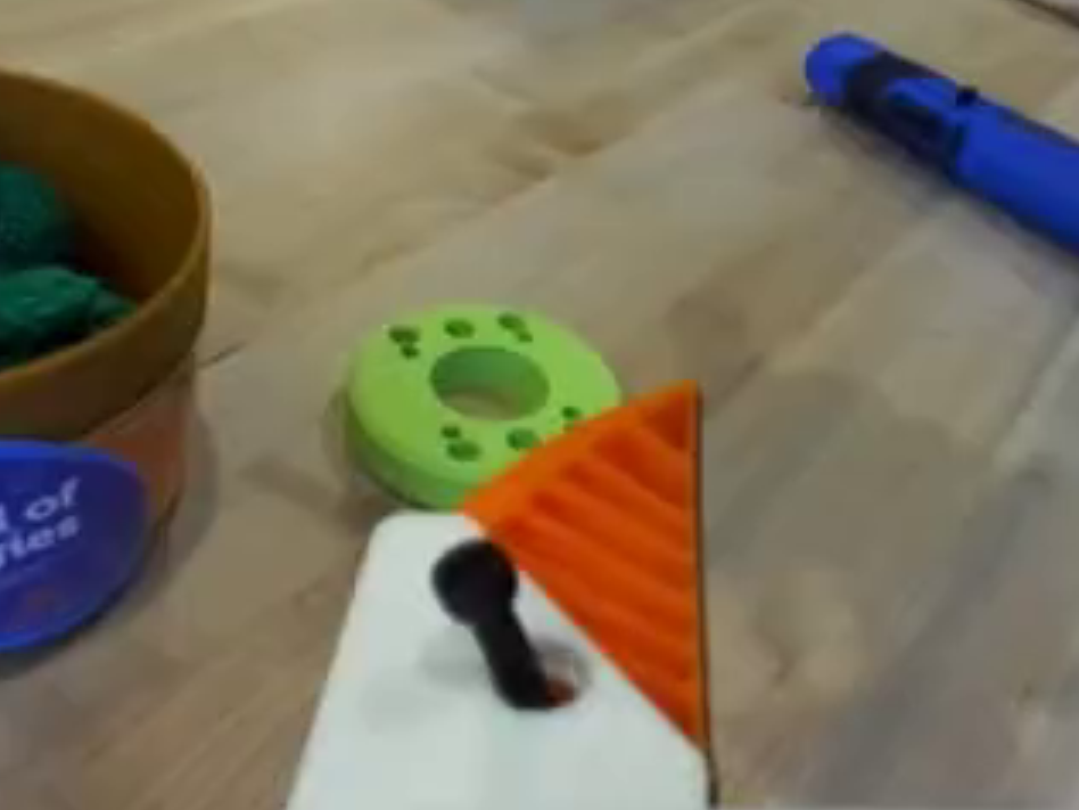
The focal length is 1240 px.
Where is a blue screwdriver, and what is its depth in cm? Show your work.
Position in the image: (1063, 189)
Edge pixels: (982, 197), (1026, 116)
Span in the image = √((1026 - 982)² + (197 - 116)²) = 92 px
Physical span ≈ 4.4 cm
Depth = focal length × physical span / span in the image = 1240 × 4.4 / 92 = 59.3 cm
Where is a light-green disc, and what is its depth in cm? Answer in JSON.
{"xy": [472, 384], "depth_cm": 42.1}
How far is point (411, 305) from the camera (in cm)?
45.6
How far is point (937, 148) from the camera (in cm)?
62.4
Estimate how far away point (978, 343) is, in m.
0.521
